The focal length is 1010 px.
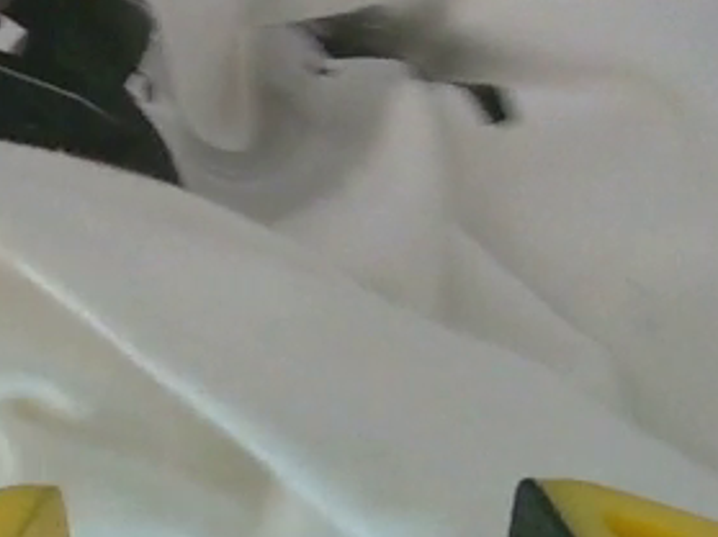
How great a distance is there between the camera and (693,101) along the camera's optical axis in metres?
0.25

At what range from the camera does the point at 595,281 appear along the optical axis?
25.8 cm

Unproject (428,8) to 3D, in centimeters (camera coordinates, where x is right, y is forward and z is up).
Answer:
(2.1, 30.8, 8.0)

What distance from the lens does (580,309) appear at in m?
0.26

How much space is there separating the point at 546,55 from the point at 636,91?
0.03 metres

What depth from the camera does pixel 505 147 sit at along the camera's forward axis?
0.28 meters

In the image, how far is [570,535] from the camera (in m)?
0.08

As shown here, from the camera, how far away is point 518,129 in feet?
0.92

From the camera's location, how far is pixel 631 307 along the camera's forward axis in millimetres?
251

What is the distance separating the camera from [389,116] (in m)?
0.28

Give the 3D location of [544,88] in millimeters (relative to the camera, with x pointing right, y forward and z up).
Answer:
(50, 277, 49)

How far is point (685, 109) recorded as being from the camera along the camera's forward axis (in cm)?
24.9

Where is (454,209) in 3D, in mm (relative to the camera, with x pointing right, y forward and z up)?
(26, 280, 17)
